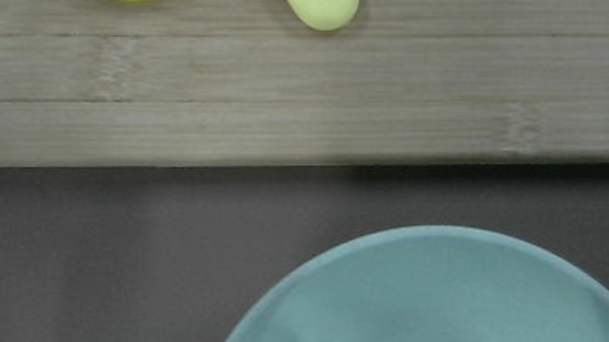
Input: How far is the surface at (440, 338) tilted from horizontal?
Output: 23°
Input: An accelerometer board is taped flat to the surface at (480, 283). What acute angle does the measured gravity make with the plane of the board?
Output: 27°
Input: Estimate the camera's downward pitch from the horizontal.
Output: 84°
